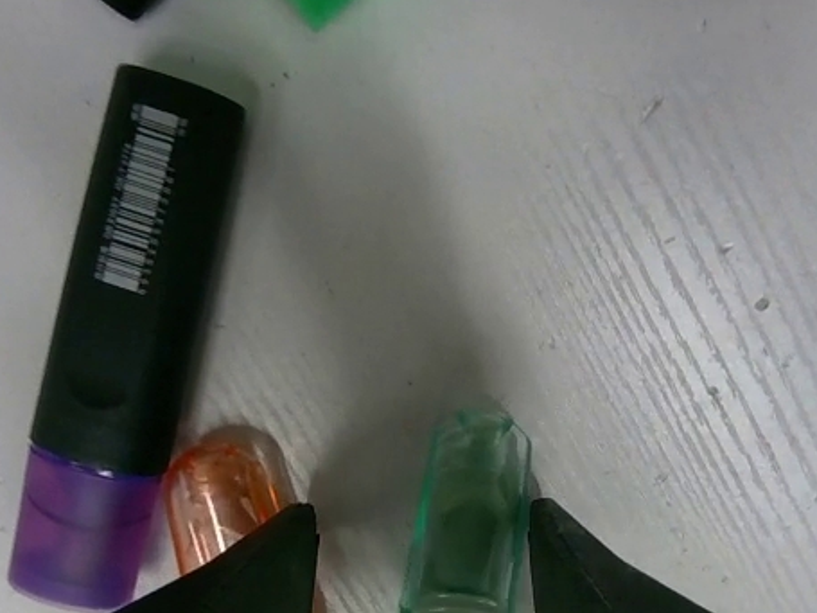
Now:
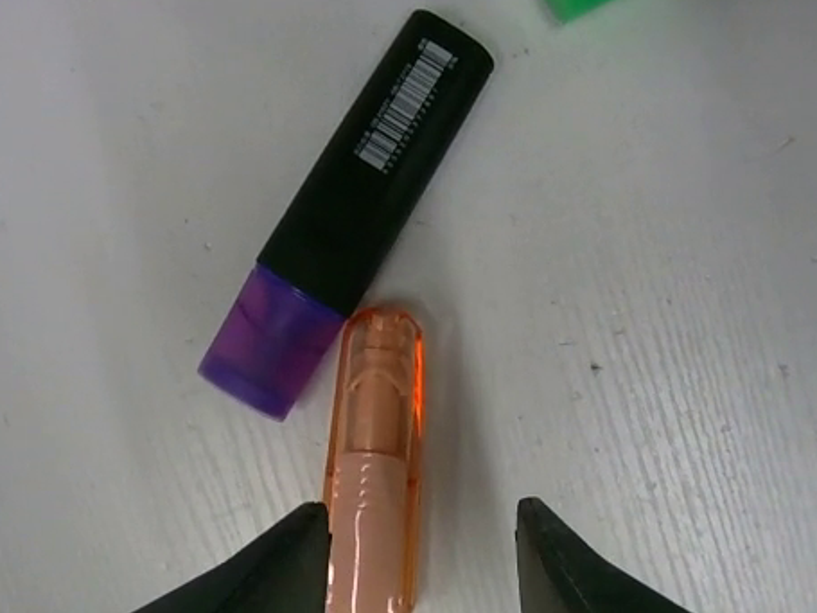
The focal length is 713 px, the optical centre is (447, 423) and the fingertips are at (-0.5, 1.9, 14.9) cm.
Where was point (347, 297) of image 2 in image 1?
[147, 455]
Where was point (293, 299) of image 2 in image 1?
[85, 475]
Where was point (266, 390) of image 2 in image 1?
[91, 586]
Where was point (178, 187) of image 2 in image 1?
out of view
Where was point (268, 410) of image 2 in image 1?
[101, 605]
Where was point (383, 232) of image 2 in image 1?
[167, 362]
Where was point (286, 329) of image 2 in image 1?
[91, 510]
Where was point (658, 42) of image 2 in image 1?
[451, 19]
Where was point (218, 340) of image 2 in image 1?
[19, 540]
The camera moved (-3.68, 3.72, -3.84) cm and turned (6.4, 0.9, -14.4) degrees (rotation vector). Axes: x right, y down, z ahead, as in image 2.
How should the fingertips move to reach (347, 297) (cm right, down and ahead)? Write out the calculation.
Same point in image 1: (147, 455)
Lens distortion: small
With the camera's turn undone = (147, 455) rotated by (-6.4, -0.9, 14.4) degrees = (124, 457)
Disparity in x = 124 - 347 = -223 px
Pixels from centre = 124 - 447 = -323 px
Depth = (focal length * move right - pixels from centre * move ahead) / disparity = (713 * (-3.68) - (-323) * (-3.84)) / (-223) = (-2623.84 - 1240.32) / (-223) = -3864.16 / (-223) = 17.3 cm
Right of the camera = (x - centre x) * depth / focal length = (347 - 447) * 17.3 / 713 = -2.4 cm
Down from the camera = (y - centre y) * depth / focal length = (297 - 423) * 17.3 / 713 = -3.1 cm
Offset = (right, down, depth) - fingertips = (-2.4, -3.1, 17.3) - (-0.5, 1.9, 14.9) = (-1.9, -5.0, 2.4) cm
Would the fingertips close on that exact spot? no
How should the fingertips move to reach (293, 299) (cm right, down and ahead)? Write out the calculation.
Same point in image 1: (85, 475)
Lens distortion: small
With the camera's turn undone = (85, 475) rotated by (-6.4, -0.9, 14.4) degrees = (57, 461)
Disparity in x = 57 - 293 = -236 px
Pixels from centre = 57 - 447 = -390 px
Depth = (focal length * move right - pixels from centre * move ahead) / disparity = (713 * (-3.68) - (-390) * (-3.84)) / (-236) = (-2623.84 - 1497.6) / (-236) = -4121.44 / (-236) = 17.5 cm
Right of the camera = (x - centre x) * depth / focal length = (293 - 447) * 17.5 / 713 = -3.8 cm
Down from the camera = (y - centre y) * depth / focal length = (299 - 423) * 17.5 / 713 = -3.0 cm
Offset = (right, down, depth) - fingertips = (-3.8, -3.0, 17.5) - (-0.5, 1.9, 14.9) = (-3.3, -4.9, 2.6) cm
Would the fingertips close on that exact spot? no
